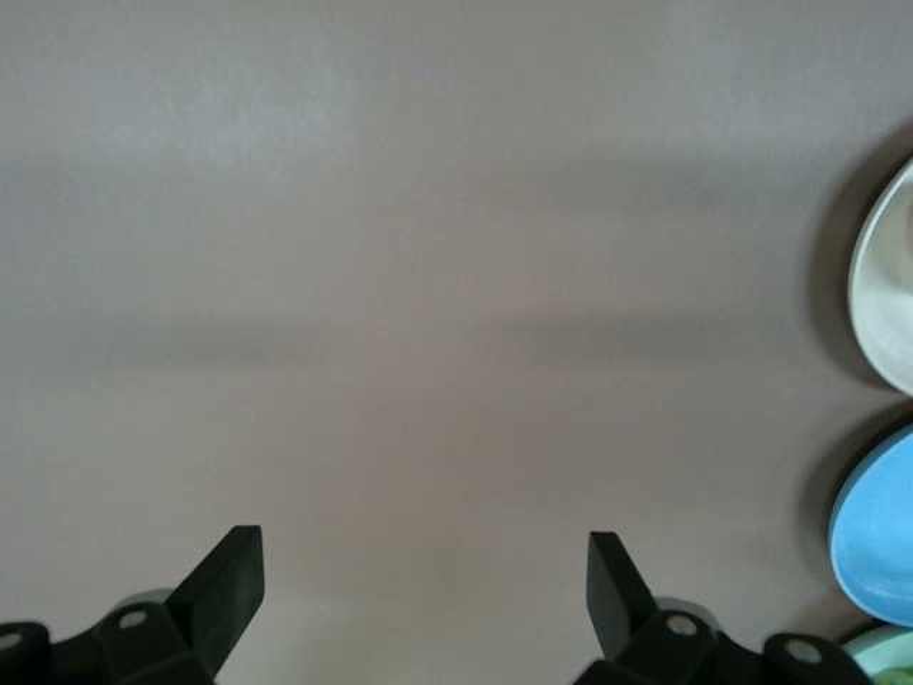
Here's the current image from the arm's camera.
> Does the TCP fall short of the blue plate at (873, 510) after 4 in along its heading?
yes
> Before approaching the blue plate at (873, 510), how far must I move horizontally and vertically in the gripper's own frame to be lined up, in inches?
It's 12.4 in to the right and 3.1 in down in the gripper's frame.
